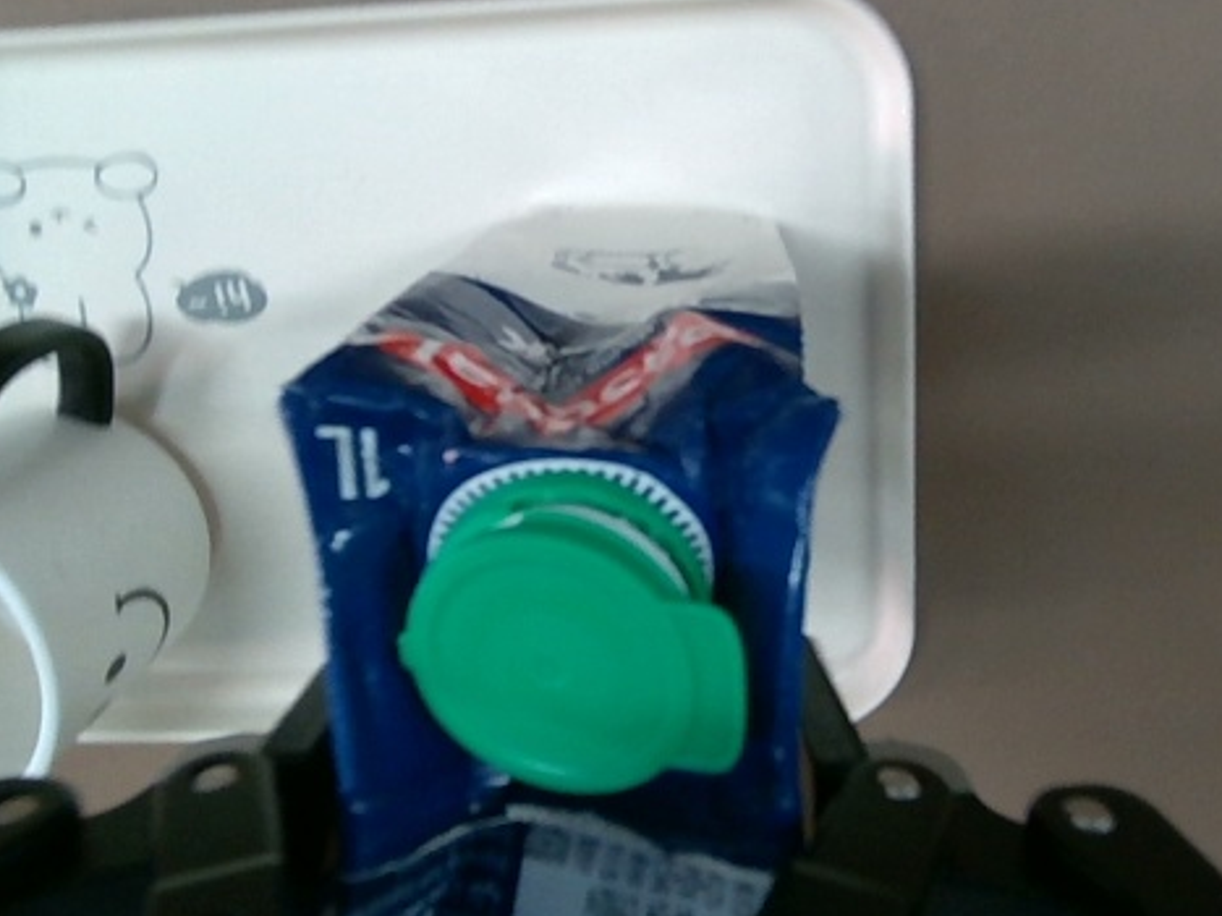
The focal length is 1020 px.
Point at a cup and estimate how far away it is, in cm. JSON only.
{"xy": [11, 561], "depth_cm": 23.6}
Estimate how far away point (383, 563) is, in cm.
10.4
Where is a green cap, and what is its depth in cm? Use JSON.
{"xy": [563, 645], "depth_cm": 9.6}
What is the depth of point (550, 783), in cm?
10.0
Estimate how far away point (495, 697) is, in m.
0.099
